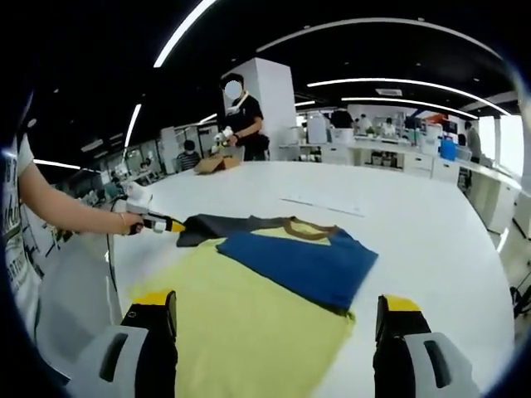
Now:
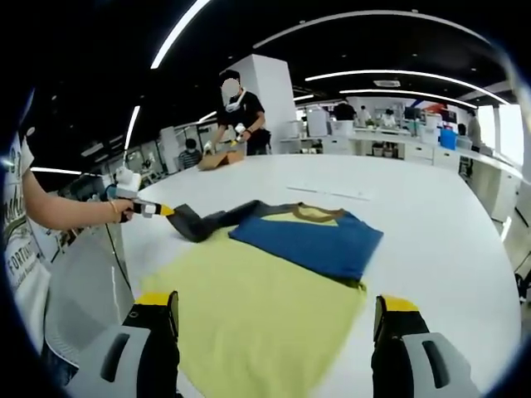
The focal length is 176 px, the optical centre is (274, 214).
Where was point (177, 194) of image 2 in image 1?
[173, 198]
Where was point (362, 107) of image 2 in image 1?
[363, 115]
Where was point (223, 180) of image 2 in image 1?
[218, 186]
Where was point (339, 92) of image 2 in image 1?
[341, 99]
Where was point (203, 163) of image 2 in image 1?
[200, 167]
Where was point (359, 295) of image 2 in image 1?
[347, 325]
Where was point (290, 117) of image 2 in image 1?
[290, 123]
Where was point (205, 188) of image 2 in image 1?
[199, 194]
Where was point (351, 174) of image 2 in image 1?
[348, 186]
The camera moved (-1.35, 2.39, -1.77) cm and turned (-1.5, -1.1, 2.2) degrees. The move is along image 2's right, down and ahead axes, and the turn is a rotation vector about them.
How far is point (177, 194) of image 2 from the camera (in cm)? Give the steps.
Same point in image 1: (173, 198)
Lens distortion: too large to triangulate
Depth ≈ 84.6 cm
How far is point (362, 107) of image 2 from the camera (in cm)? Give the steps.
Same point in image 1: (363, 115)
Lens distortion: too large to triangulate
Depth ≈ 491.4 cm
